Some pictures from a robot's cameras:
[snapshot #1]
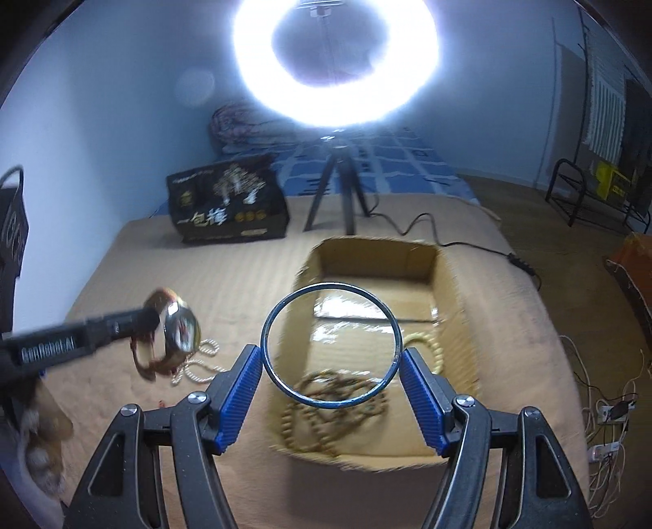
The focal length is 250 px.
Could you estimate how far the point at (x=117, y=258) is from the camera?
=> The camera is separated from the point at (x=117, y=258) by 46.5 cm.
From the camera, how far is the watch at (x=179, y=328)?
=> Along the camera's viewing axis, the watch at (x=179, y=328) is 12.5 cm out.
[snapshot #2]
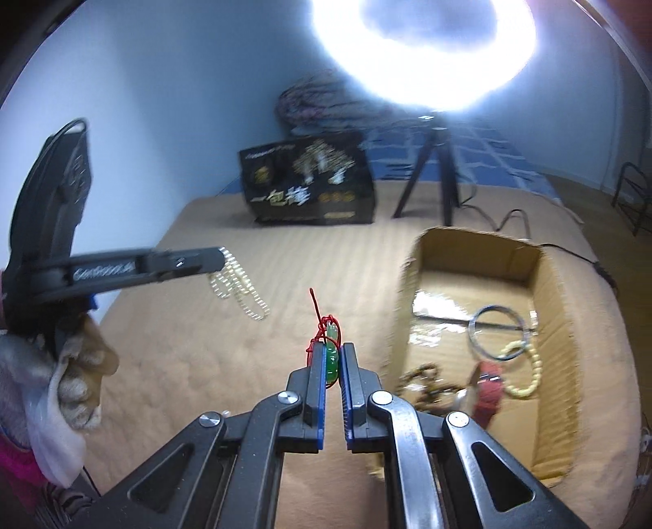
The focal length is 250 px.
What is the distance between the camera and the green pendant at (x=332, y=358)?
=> The green pendant at (x=332, y=358) appears at a camera distance of 11.6 cm.
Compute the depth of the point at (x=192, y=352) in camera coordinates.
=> The distance from the camera to the point at (x=192, y=352) is 29.5 cm.
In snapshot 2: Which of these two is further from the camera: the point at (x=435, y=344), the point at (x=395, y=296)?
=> When the point at (x=435, y=344) and the point at (x=395, y=296) are compared by camera distance, the farther is the point at (x=395, y=296).
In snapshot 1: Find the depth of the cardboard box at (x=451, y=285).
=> Relative to the camera, the cardboard box at (x=451, y=285) sits at a depth of 26.5 cm.
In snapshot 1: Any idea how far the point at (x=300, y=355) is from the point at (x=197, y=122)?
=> distance from the point at (x=300, y=355) to the point at (x=197, y=122) is roughly 111.3 cm
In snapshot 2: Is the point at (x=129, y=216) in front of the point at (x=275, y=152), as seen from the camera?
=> No.
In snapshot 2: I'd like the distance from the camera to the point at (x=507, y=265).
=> From where the picture was taken, the point at (x=507, y=265) is about 25.4 cm away.
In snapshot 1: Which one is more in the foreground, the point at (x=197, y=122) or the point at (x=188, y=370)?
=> Comparing the point at (x=197, y=122) with the point at (x=188, y=370), the nearer to the camera is the point at (x=188, y=370).
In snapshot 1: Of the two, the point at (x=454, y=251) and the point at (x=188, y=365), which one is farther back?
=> For the point at (x=454, y=251) versus the point at (x=188, y=365), the deeper object is the point at (x=454, y=251).
